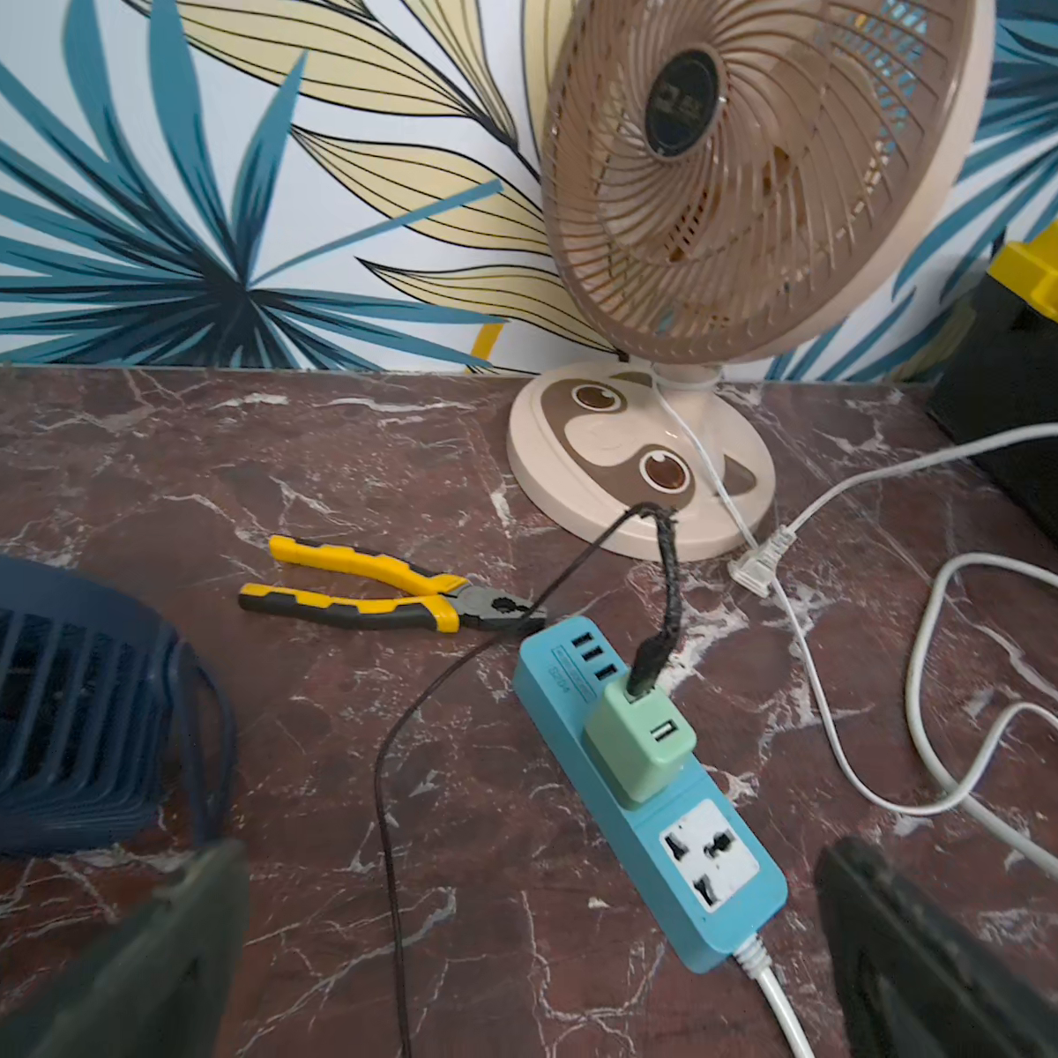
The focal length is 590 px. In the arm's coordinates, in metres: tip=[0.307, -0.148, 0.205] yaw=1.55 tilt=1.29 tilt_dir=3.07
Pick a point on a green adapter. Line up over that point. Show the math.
Green adapter: pixel (640, 736)
Spot straight below the gripper: below the picture
Error right in the picture ≈ 0.067 m
Error up in the picture ≈ 0.088 m
Picture right, in the arm's axes = (cos(yaw), sin(yaw)) = (cos(1.55), sin(1.55)) = (0.021, 1.000)
Picture up, in the arm's axes = (-sin(yaw), cos(yaw)) = (-1.000, 0.021)
Move = error right * picture right + error up * picture up = 0.067 * (0.021, 1.000) + 0.088 * (-1.000, 0.021) = (-0.087, 0.069) m
Target = tip + move = (0.307, -0.148) + (-0.087, 0.069) = (0.220, -0.079) m
Length of the move = sqrt((-0.087)^2 + 0.069^2) = 0.111 m
Lined up to begin with (within 0.02 m)? 0.111 >= 0.02, so no
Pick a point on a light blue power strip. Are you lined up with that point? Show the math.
Light blue power strip: pixel (711, 894)
Spot straight below the gripper: below the picture
Error right in the picture ≈ 0.109 m
Error up in the picture ≈ 0.049 m
Picture right, in the arm's axes = (cos(yaw), sin(yaw)) = (cos(1.55), sin(1.55)) = (0.021, 1.000)
Picture up, in the arm's axes = (-sin(yaw), cos(yaw)) = (-1.000, 0.021)
Move = error right * picture right + error up * picture up = 0.109 * (0.021, 1.000) + 0.049 * (-1.000, 0.021) = (-0.047, 0.110) m
Target = tip + move = (0.307, -0.148) + (-0.047, 0.110) = (0.260, -0.038) m
Length of the move = sqrt((-0.047)^2 + 0.110^2) = 0.120 m
Lined up (within 0.02 m)? 0.120 >= 0.02, so no
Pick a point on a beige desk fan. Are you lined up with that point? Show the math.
Beige desk fan: pixel (757, 134)
Spot straight below the gripper: below the picture
Error right in the picture ≈ 0.107 m
Error up in the picture ≈ 0.309 m
Picture right, in the arm's axes = (cos(yaw), sin(yaw)) = (cos(1.55), sin(1.55)) = (0.021, 1.000)
Picture up, in the arm's axes = (-sin(yaw), cos(yaw)) = (-1.000, 0.021)
Move = error right * picture right + error up * picture up = 0.107 * (0.021, 1.000) + 0.309 * (-1.000, 0.021) = (-0.307, 0.113) m
Target = tip + move = (0.307, -0.148) + (-0.307, 0.113) = (0.000, -0.035) m
Length of the move = sqrt((-0.307)^2 + 0.113^2) = 0.327 m
Lined up (within 0.02 m)? 0.327 >= 0.02, so no
